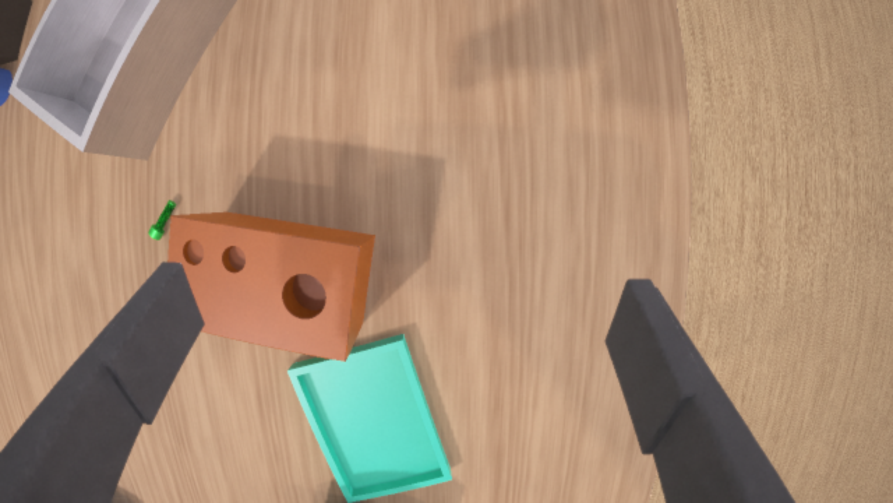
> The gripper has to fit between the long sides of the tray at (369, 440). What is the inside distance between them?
6.0 cm
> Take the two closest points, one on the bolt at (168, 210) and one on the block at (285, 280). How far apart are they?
3.3 cm
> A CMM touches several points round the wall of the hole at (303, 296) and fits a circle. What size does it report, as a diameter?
1.9 cm
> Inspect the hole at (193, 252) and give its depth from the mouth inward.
0.4 cm
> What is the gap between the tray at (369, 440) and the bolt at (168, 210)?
10.9 cm
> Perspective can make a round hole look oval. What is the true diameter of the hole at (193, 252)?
1.1 cm
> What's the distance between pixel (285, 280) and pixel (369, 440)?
12.4 cm
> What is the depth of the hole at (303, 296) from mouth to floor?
1.6 cm
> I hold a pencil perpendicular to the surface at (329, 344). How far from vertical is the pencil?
0°
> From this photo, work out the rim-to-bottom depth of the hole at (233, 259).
0.7 cm
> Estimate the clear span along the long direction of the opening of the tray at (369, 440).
8.8 cm
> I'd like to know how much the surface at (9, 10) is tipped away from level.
90°
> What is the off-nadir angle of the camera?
7°
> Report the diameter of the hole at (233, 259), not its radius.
1.1 cm
